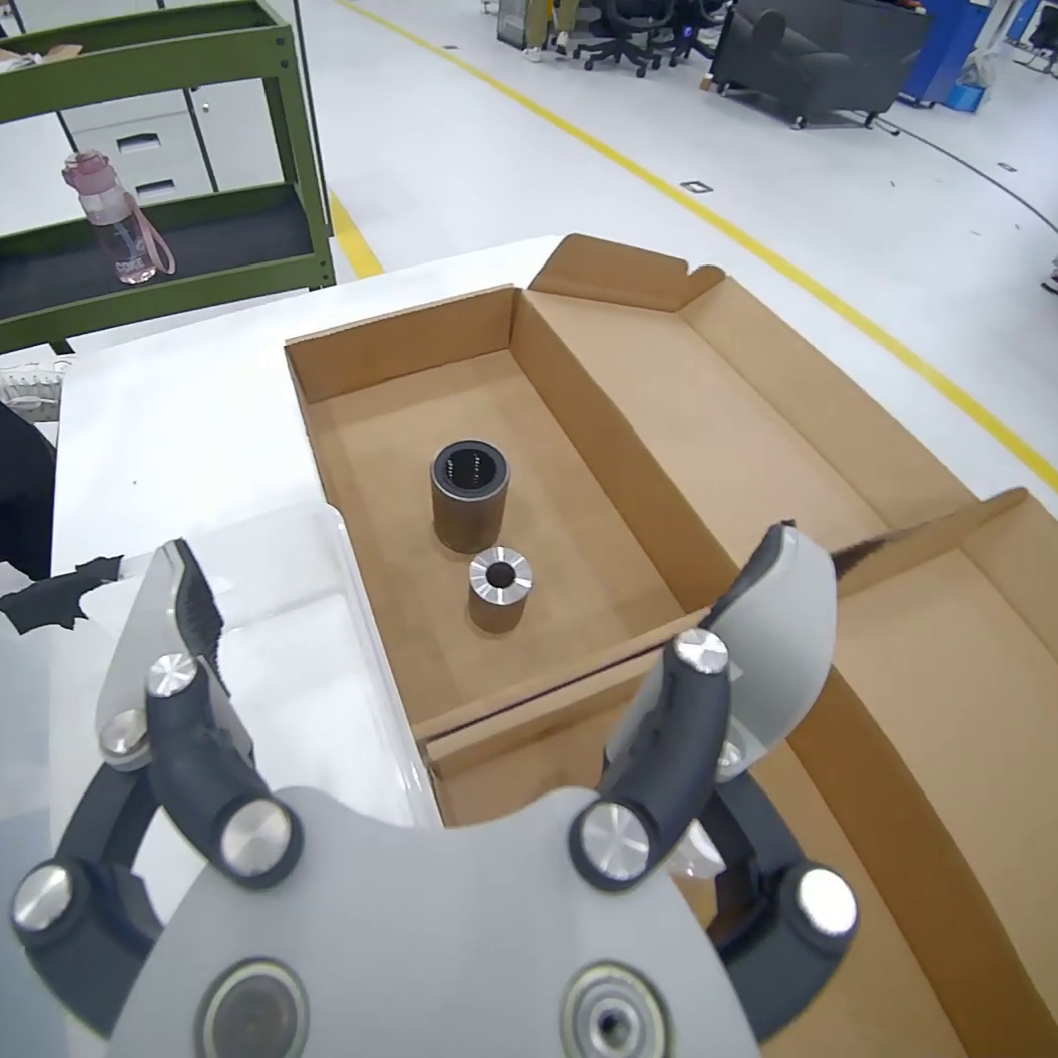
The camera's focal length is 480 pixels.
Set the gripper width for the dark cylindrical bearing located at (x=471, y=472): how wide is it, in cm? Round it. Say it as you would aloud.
five centimetres

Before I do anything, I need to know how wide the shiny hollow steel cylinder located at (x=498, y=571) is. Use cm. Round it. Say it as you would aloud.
four centimetres

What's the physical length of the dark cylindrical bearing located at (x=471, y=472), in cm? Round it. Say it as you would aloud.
eight centimetres

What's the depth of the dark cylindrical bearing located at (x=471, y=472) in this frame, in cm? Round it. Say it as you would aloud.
thirty-three centimetres

